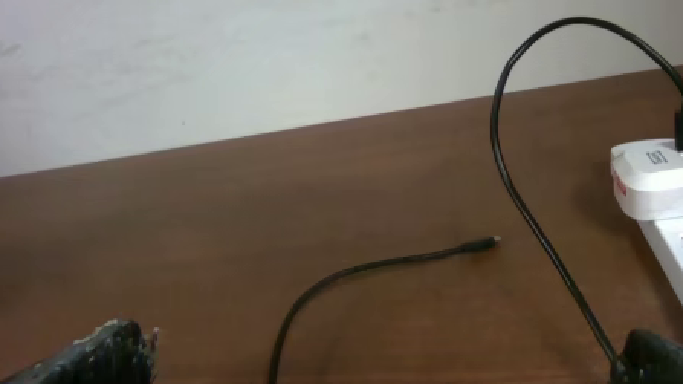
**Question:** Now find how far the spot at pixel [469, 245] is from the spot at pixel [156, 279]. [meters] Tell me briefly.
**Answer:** The distance from the spot at pixel [156, 279] to the spot at pixel [469, 245] is 0.268 m.

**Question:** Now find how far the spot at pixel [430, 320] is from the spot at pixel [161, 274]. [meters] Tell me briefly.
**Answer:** The distance from the spot at pixel [161, 274] to the spot at pixel [430, 320] is 0.249 m.

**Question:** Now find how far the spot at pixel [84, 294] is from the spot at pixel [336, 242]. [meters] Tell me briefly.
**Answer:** The distance from the spot at pixel [336, 242] to the spot at pixel [84, 294] is 0.225 m.

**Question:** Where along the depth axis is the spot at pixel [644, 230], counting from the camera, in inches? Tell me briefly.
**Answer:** The camera is separated from the spot at pixel [644, 230] by 12.4 in.

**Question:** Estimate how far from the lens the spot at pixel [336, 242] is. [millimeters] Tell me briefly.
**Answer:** The camera sees the spot at pixel [336, 242] at a depth of 422 mm.

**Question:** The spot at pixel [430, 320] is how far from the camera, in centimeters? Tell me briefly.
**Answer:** The distance between the lens and the spot at pixel [430, 320] is 32.2 cm.

